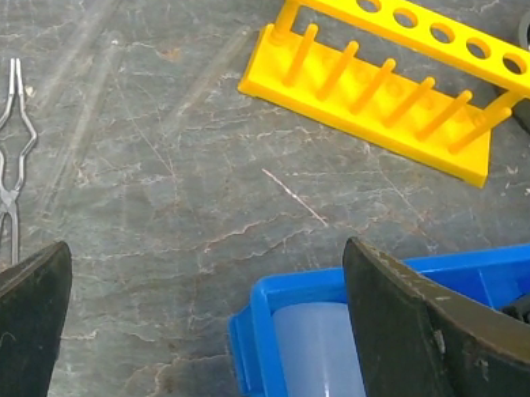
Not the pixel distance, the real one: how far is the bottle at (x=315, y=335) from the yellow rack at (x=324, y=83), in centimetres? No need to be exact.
22
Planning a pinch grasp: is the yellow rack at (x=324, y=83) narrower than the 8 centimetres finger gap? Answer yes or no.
No
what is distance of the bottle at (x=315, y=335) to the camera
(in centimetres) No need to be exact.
33
